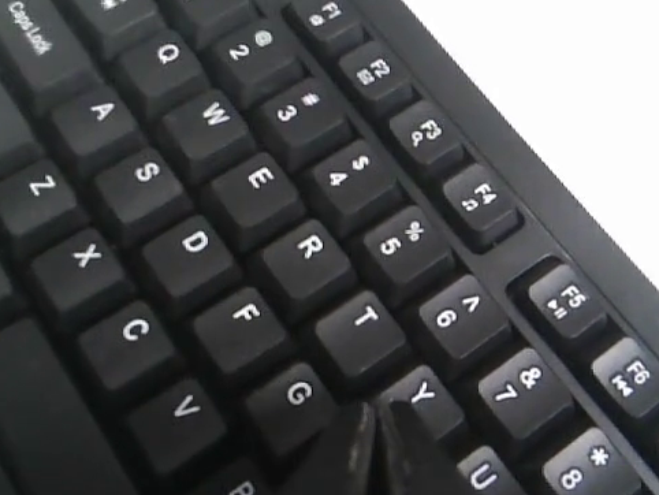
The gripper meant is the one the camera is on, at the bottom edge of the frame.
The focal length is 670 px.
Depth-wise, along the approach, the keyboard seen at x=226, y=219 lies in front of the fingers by 3.7 cm.
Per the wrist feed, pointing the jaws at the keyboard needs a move up.
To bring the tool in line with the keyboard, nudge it left.
